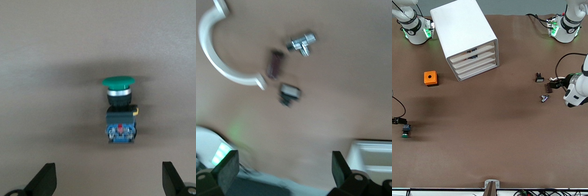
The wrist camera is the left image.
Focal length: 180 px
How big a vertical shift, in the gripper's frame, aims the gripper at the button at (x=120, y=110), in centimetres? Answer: 4.2 centimetres up
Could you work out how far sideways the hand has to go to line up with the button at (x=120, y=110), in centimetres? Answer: 1.0 centimetres right
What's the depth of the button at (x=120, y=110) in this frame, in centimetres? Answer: 20.5 centimetres
